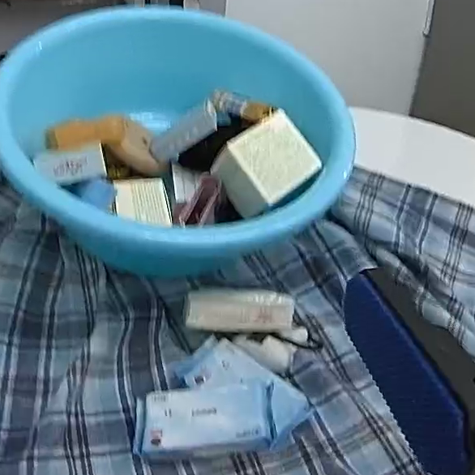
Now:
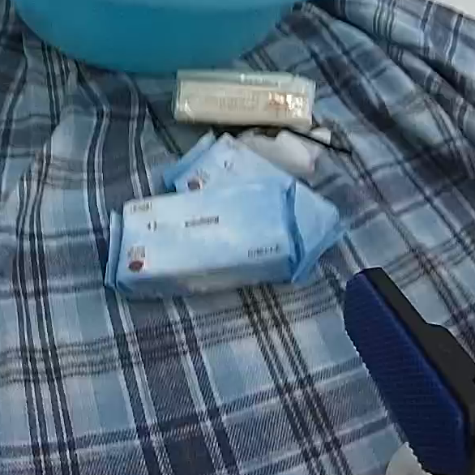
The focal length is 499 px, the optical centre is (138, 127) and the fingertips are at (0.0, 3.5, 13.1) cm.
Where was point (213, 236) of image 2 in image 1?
[212, 422]
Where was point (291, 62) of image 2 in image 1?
[282, 260]
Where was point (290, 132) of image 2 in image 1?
[274, 337]
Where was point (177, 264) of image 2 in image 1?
[186, 441]
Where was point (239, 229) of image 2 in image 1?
[231, 418]
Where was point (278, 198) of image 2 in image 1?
[259, 395]
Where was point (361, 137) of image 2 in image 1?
[335, 327]
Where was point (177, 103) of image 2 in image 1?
[187, 316]
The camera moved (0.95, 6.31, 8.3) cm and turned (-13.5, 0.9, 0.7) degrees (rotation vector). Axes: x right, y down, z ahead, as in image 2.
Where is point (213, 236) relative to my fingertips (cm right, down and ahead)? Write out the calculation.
Same point in image 1: (212, 422)
Lens distortion: too large to triangulate
Depth ≈ 20.5 cm
Right of the camera ≈ 3.2 cm
Down from the camera ≈ 4.6 cm
From the fingertips = (right, down, depth) − fingertips = (3.2, 4.6, 20.5) − (0.0, 3.5, 13.1) = (3.2, 1.1, 7.4) cm
Would closing now pinch that exact spot? no
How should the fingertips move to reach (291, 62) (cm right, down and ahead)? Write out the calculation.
Same point in image 1: (282, 260)
Lens distortion: too large to triangulate
Depth ≈ 34.8 cm
Right of the camera ≈ 11.1 cm
Down from the camera ≈ -4.7 cm
From the fingertips = (right, down, depth) − fingertips = (11.1, -4.7, 34.8) − (0.0, 3.5, 13.1) = (11.1, -8.2, 21.7) cm
Would closing now pinch that exact spot? no
